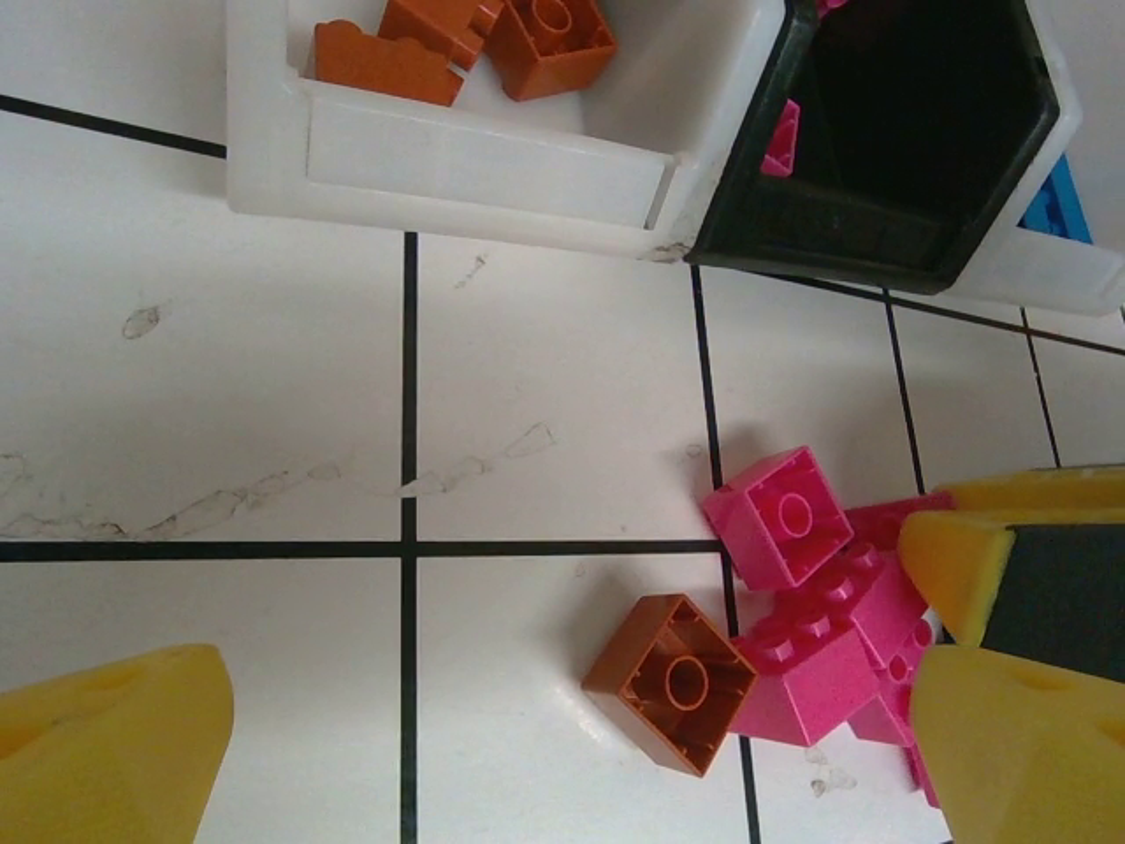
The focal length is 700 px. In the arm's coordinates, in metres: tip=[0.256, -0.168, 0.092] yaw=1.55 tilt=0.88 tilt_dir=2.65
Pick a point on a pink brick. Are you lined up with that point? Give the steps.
Pink brick: at (779, 519)
Going straight down, the gripper lands at: (397, 663)
Gap right in the picture ≈ 0.102 m
Gap up in the picture ≈ 0.038 m
Picture right, in the arm's axes = (cos(yaw), sin(yaw)) = (cos(1.55), sin(1.55)) = (0.021, 1.000)
Picture up, in the arm's axes = (-sin(yaw), cos(yaw)) = (-1.000, 0.021)
Move = gap right × picture right + gap up × picture up = 0.102 × (0.021, 1.000) + 0.038 × (-1.000, 0.021) = (-0.036, 0.103) m
Goal = tip + move = (0.256, -0.168) + (-0.036, 0.103) = (0.220, -0.065) m
Distance to move = √((-0.036)² + 0.103²) = 0.109 m
Lined up (within 0.02 m)? 0.109 ≥ 0.02, so no
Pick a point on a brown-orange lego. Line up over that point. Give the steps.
Brown-orange lego: at (670, 681)
Going straight down, the gripper lands at: (397, 663)
Gap right in the picture ≈ 0.068 m
Gap up in the picture ≈ -0.005 m
Picture right, in the arm's axes = (cos(yaw), sin(yaw)) = (cos(1.55), sin(1.55)) = (0.021, 1.000)
Picture up, in the arm's axes = (-sin(yaw), cos(yaw)) = (-1.000, 0.021)
Move = gap right × picture right + gap up × picture up = 0.068 × (0.021, 1.000) + (-0.005) × (-1.000, 0.021) = (0.006, 0.068) m
Goal = tip + move = (0.256, -0.168) + (0.006, 0.068) = (0.262, -0.100) m
Distance to move = √(0.006² + 0.068²) = 0.068 m
Lined up before the move (within 0.02 m)? 0.068 ≥ 0.02, so no
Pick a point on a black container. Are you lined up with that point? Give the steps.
Black container: at (927, 101)
Going straight down, the gripper lands at: (397, 663)
Gap right in the picture ≈ 0.159 m
Gap up in the picture ≈ 0.185 m
Picture right, in the arm's axes = (cos(yaw), sin(yaw)) = (cos(1.55), sin(1.55)) = (0.021, 1.000)
Picture up, in the arm's axes = (-sin(yaw), cos(yaw)) = (-1.000, 0.021)
Move = gap right × picture right + gap up × picture up = 0.159 × (0.021, 1.000) + 0.185 × (-1.000, 0.021) = (-0.182, 0.163) m
Goal = tip + move = (0.256, -0.168) + (-0.182, 0.163) = (0.074, -0.005) m
Distance to move = √((-0.182)² + 0.163²) = 0.244 m
Lined up (within 0.02 m)? 0.244 ≥ 0.02, so no
